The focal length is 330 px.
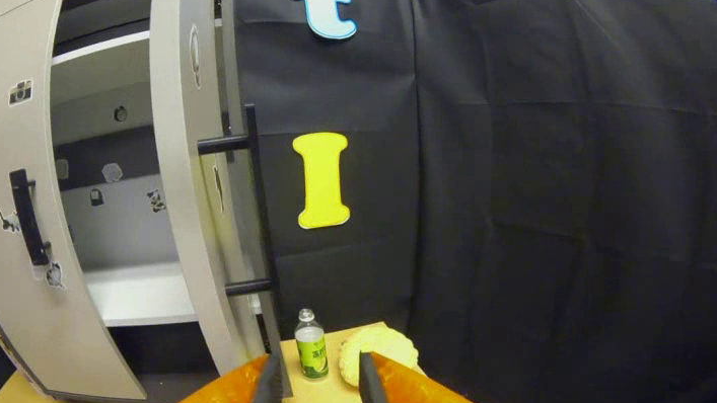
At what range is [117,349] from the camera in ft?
1.224

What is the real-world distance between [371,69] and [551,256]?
2.274ft

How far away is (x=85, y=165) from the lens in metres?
0.550

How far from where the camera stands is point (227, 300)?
18.0 centimetres

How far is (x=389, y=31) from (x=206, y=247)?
869 mm

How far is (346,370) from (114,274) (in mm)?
577

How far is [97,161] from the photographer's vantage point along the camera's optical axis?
1.839ft

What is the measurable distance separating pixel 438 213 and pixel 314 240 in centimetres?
35.8

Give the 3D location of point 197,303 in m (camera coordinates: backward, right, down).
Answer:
(-0.150, -0.085, 0.062)

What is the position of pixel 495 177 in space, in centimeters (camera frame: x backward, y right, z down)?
(-78.3, 35.3, -7.0)

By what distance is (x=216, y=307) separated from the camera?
0.505 feet

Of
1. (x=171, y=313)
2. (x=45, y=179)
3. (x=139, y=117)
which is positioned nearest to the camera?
(x=45, y=179)

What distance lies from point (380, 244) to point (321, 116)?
424 mm

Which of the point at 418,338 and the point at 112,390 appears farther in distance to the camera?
the point at 418,338

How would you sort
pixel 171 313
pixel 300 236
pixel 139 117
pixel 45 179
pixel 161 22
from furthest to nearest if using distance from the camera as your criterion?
pixel 300 236, pixel 139 117, pixel 171 313, pixel 45 179, pixel 161 22

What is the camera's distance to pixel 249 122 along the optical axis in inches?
6.41

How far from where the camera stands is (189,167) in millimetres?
138

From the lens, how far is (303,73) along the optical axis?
2.405 feet

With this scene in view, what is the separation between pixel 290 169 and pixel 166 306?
0.463 m

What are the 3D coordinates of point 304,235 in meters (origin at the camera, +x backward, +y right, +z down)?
(-0.818, -0.137, 0.099)

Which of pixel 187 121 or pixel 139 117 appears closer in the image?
pixel 187 121

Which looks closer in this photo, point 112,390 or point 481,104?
point 112,390

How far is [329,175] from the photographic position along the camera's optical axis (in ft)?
2.649
